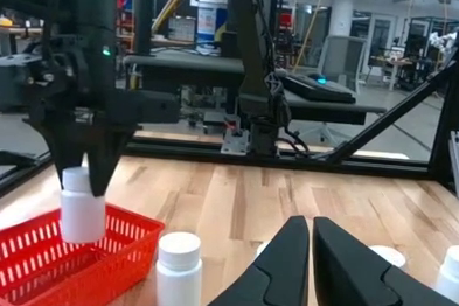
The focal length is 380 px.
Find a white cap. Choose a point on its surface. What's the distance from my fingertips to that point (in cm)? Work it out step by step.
Where the fingertips would meet: at (311, 233), depth ≈ 11.0 cm
White cap: at (178, 243), depth ≈ 33.0 cm
Forward = object depth - fingertip depth = 33.0 - 11.0 = 22.0 cm
Right of the fingertips ≈ -9.6 cm
Down from the fingertips ≈ 4.7 cm
Straight-line distance = √(forward² + right² + down²) = √(22.0² + (-9.6)² + 4.7²) = 24.5 cm
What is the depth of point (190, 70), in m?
0.999
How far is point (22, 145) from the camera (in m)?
2.549
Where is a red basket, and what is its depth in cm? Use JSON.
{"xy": [18, 275], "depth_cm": 39.2}
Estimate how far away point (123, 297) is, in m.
0.404
